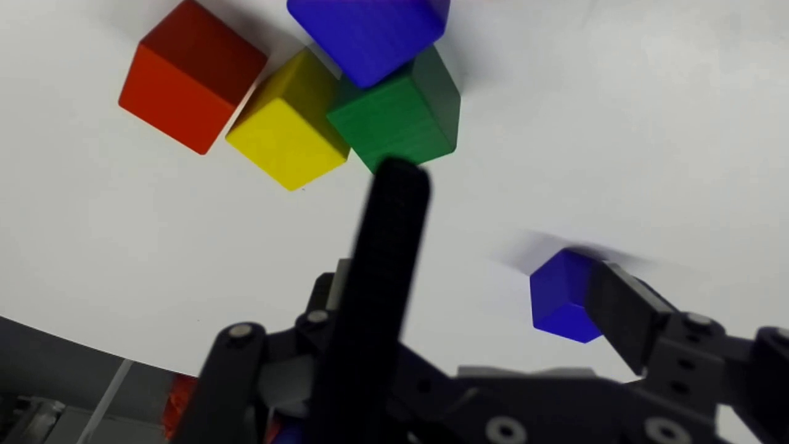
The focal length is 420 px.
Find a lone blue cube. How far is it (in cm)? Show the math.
Location: (564, 299)
Endpoints: (561, 250), (567, 338)
Size in pixels = sqrt((567 - 561)**2 + (338 - 250)**2) = 88 px
Real size ~ 7.2 cm
Distance from the camera = focal length * real size / size in pixels = 420 * 7.2 / 88 = 34.4 cm
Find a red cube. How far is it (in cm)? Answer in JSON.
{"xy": [192, 78], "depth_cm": 20.7}
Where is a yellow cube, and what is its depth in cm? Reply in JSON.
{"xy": [290, 133], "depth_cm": 22.4}
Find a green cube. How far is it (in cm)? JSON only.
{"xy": [401, 117], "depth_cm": 20.4}
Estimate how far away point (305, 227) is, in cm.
37.4
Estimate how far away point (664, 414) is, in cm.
7.4
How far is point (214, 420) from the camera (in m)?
0.078
